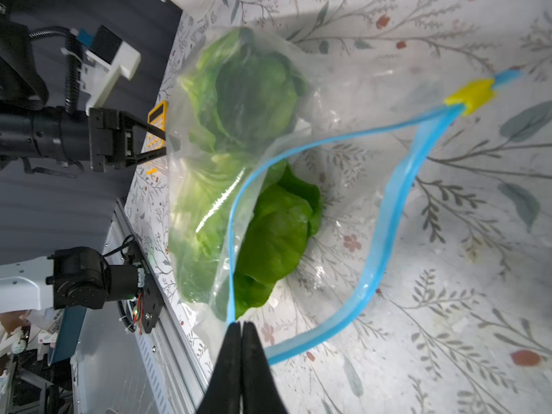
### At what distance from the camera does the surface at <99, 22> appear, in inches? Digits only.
18.1

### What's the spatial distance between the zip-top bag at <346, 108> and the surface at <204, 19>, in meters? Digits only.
0.381

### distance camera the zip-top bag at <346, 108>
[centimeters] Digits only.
22.5

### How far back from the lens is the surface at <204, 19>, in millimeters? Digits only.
428

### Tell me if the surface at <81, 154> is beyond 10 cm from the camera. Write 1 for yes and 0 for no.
1

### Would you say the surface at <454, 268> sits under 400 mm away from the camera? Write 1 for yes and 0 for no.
1

